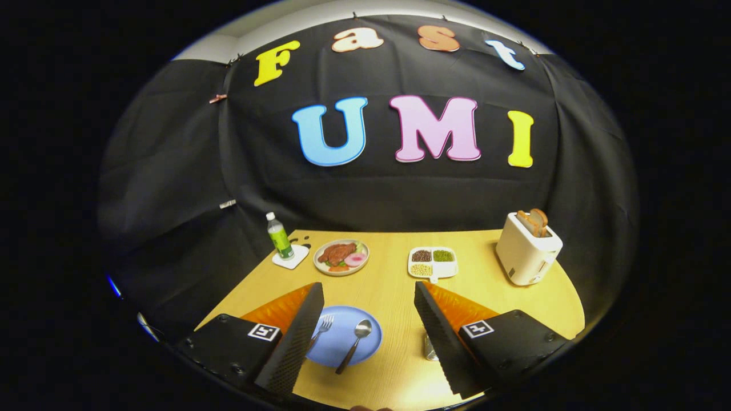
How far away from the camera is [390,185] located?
0.723 metres

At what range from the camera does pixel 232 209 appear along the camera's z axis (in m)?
0.828

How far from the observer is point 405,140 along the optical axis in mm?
631

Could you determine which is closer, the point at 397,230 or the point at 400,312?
the point at 400,312

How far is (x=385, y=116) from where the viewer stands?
59.8cm

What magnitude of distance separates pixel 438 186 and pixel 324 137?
0.502 meters

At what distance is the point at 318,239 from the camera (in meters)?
0.811

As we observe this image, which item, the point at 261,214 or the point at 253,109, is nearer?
the point at 253,109

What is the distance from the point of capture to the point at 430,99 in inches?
21.14

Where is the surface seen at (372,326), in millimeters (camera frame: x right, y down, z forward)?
(5, 298, 353)

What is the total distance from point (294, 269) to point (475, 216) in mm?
765

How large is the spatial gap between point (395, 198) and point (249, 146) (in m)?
0.759

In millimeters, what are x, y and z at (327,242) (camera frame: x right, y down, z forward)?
(-179, 145, 774)

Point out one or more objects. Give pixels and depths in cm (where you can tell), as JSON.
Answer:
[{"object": "metal wire cutlery holder", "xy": [430, 348]}, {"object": "green bottle", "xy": [279, 237], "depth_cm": 61.8}, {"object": "silver spoon", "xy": [356, 341], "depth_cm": 31.5}, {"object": "silver fork", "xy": [324, 326], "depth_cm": 36.0}, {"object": "white toaster", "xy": [527, 249], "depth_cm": 33.4}, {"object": "table", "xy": [388, 291], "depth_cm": 47.6}]

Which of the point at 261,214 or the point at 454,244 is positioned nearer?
the point at 454,244

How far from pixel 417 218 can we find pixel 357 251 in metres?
0.298

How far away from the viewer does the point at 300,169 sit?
2.454 ft

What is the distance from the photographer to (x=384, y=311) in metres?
0.406
